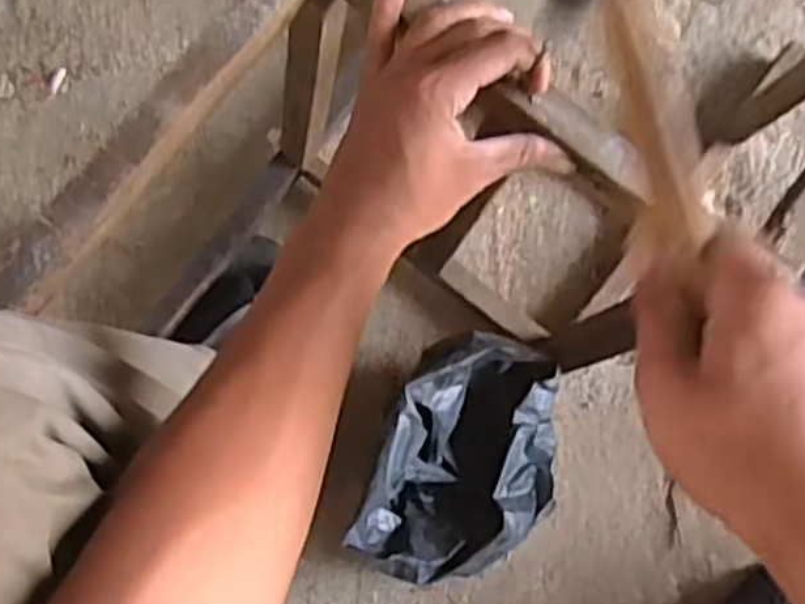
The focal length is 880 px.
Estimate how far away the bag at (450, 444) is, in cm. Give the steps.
Edges: (514, 339), (419, 586)
Physical size ~ 21.4 cm
Size in pixels = sqrt((514 - 419)**2 + (586 - 339)**2) = 265 px
Distance from the camera = focal length * physical size / size in pixels = 880 * 21.4 / 265 = 71.1 cm
